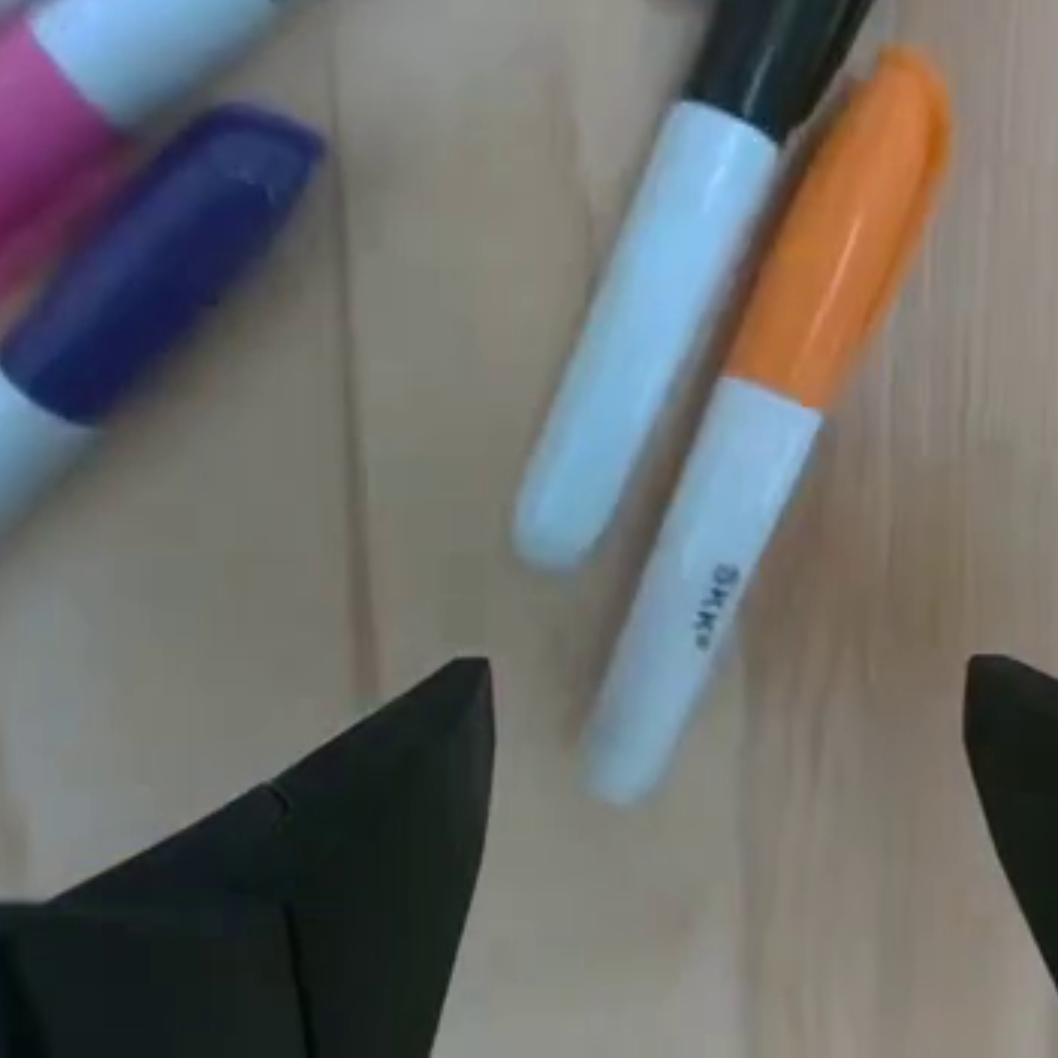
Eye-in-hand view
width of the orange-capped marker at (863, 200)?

1.2 cm

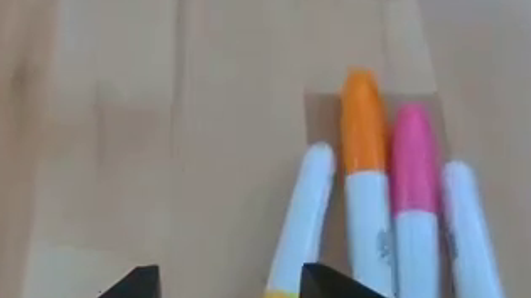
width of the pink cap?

1.3 cm

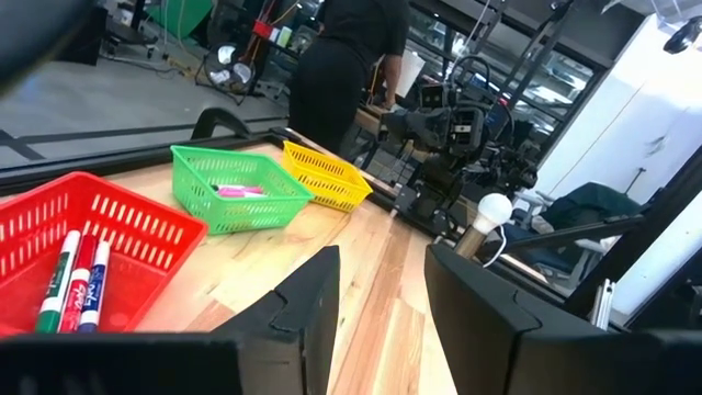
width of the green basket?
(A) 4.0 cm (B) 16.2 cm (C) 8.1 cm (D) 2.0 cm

B

